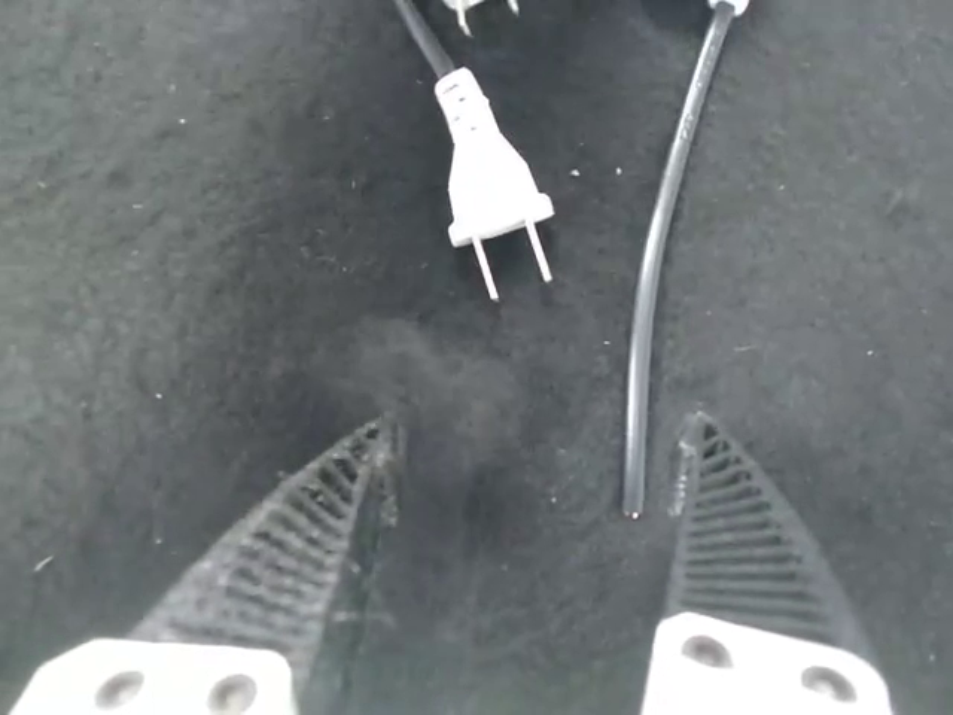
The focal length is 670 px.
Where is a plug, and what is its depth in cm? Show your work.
Pixel: (498, 200)
Edge pixels: (452, 206), (525, 161)
Span in the image = sqrt((525 - 452)**2 + (206 - 161)**2) = 86 px
Actual span ~ 1.9 cm
Distance = focal length * actual span / span in the image = 670 * 1.9 / 86 = 14.8 cm
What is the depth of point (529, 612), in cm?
15.0
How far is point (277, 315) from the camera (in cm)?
15.9
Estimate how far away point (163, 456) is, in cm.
15.3
